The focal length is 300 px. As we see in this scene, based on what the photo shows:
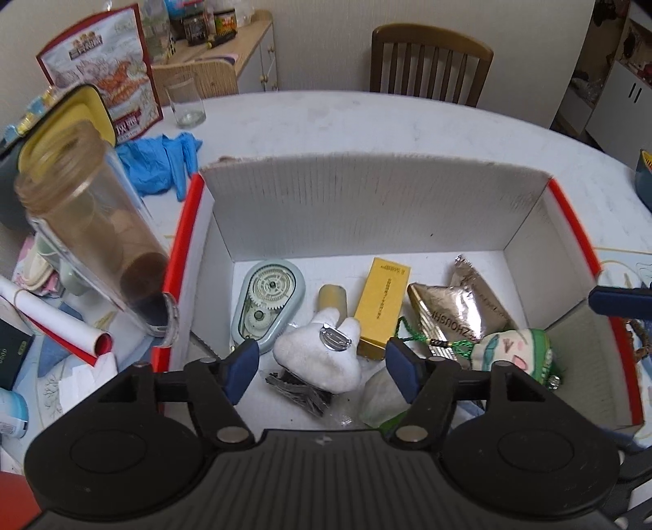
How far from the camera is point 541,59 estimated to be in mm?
773

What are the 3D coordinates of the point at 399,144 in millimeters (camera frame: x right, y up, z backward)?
(103, 169, -375)

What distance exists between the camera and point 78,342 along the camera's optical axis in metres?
0.205

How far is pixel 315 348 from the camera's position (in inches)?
5.94

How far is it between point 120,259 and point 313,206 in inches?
5.56

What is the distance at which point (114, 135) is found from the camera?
1.131 feet

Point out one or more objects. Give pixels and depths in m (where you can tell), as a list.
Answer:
- white plush [314,363]: 0.149 m
- grey-blue geared tape dispenser [267,304]: 0.236 m
- wooden chair [435,38]: 0.761 m
- tall clear jar [90,228]
- yellow carton [381,304]: 0.216 m
- snack bag [106,78]: 0.293 m

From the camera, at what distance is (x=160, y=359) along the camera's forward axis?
0.397 ft

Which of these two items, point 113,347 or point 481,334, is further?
point 113,347

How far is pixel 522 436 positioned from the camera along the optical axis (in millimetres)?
48

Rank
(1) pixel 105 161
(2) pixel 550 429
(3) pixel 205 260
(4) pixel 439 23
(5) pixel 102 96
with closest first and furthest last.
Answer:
(2) pixel 550 429, (1) pixel 105 161, (3) pixel 205 260, (5) pixel 102 96, (4) pixel 439 23

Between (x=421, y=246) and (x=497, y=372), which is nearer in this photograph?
(x=497, y=372)

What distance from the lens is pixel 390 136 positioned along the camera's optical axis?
0.384m

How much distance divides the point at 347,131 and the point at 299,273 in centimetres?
24.4

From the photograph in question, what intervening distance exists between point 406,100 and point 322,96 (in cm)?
14.4

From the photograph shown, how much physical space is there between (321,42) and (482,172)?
0.991 m

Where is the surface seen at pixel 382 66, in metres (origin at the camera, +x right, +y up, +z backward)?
(0.210, 0.715, -0.877)

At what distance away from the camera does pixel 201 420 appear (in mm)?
64
